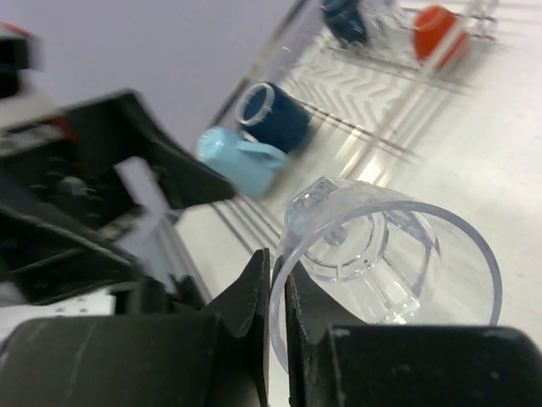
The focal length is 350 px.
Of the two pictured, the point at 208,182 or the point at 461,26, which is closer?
the point at 208,182

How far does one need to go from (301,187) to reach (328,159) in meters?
0.059

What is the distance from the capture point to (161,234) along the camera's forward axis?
2.501 ft

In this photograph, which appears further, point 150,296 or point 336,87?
point 336,87

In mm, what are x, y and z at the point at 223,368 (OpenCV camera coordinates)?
(-6, 20, 42)

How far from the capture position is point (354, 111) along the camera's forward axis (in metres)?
0.535

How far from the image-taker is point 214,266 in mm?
614

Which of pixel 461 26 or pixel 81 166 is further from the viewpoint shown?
pixel 461 26

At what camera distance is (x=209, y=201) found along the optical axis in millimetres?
255

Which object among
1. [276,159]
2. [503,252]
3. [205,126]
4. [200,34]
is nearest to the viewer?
[503,252]

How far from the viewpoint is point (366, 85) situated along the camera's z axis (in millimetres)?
540

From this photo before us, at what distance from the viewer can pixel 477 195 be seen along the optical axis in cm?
36.9

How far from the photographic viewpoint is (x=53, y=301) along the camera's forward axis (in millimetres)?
196

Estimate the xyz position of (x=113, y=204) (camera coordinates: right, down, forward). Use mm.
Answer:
(-120, 1, 267)

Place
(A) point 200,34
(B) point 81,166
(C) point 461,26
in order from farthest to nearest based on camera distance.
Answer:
(A) point 200,34
(C) point 461,26
(B) point 81,166

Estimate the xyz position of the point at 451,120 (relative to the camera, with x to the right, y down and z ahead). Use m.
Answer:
(0.224, -0.103, 0.424)

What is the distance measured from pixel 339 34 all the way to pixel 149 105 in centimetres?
36.0

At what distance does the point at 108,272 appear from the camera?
0.176m

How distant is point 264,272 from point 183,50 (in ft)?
2.027

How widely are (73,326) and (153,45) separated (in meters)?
0.663

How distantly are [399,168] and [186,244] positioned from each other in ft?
1.433

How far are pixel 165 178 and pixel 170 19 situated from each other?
0.452 metres

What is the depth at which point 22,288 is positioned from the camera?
191mm
